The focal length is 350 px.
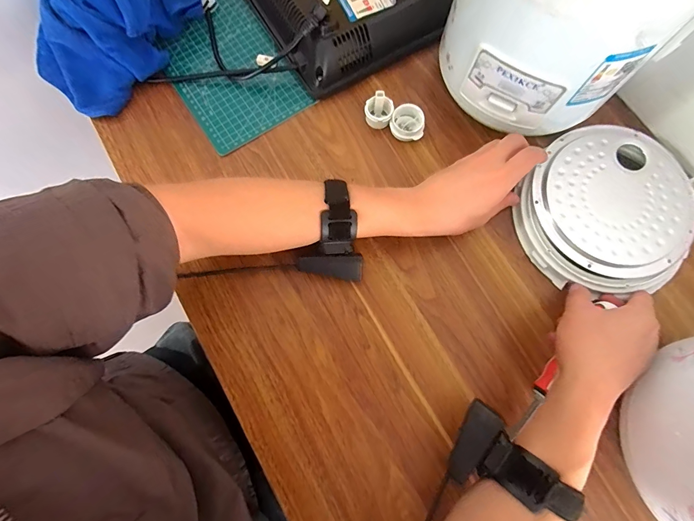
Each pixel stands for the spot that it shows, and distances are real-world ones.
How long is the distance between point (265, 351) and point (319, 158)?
0.785 feet

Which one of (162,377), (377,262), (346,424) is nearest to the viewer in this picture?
(346,424)

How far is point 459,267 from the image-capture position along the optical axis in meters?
0.405

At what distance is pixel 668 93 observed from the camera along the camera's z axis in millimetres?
418

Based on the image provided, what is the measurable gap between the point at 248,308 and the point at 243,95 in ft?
0.901

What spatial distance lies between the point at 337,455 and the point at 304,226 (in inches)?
9.17

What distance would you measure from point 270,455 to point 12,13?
0.726 m

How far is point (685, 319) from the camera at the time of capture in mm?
396

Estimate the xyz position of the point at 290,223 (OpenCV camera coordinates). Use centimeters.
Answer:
(-5.3, -3.5, 33.5)

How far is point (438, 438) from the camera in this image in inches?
14.37

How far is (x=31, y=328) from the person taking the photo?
0.691ft

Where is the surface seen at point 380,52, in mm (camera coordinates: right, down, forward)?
(43, -266, 455)

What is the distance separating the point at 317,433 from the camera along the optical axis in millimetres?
364

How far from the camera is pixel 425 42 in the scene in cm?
46.2

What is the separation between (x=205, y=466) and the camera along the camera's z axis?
0.332 m

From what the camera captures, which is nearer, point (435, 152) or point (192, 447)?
point (192, 447)

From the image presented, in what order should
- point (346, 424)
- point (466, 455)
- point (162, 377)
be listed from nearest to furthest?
point (466, 455) < point (346, 424) < point (162, 377)

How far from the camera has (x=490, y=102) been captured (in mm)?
391

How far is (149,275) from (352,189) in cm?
19.6

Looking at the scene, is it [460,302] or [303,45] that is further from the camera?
[303,45]

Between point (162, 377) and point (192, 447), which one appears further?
point (162, 377)

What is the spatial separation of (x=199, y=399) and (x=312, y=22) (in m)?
0.470

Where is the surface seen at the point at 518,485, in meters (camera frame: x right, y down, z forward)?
(0.136, 0.178, 0.282)
